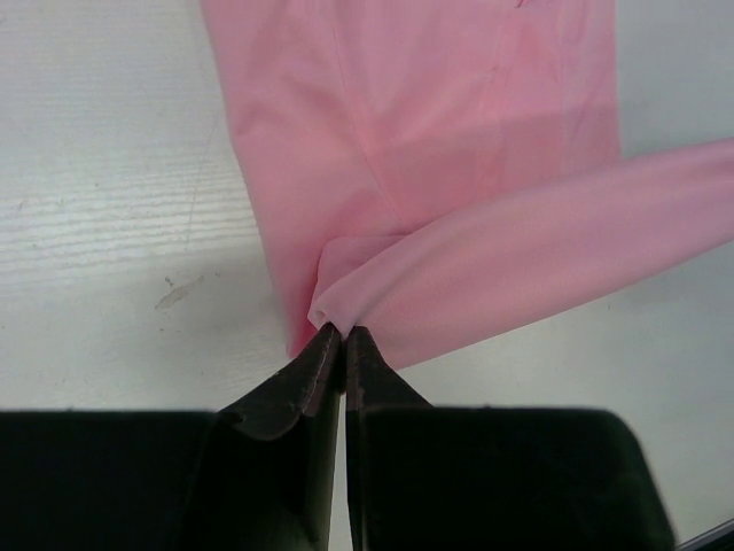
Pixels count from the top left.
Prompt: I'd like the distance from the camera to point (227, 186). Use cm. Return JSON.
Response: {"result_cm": 24}

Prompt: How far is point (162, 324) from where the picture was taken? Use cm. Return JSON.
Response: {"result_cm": 23}

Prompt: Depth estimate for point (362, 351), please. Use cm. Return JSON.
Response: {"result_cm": 11}

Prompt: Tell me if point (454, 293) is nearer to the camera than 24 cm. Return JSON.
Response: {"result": true}

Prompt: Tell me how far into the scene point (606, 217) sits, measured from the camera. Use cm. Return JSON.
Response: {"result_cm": 20}

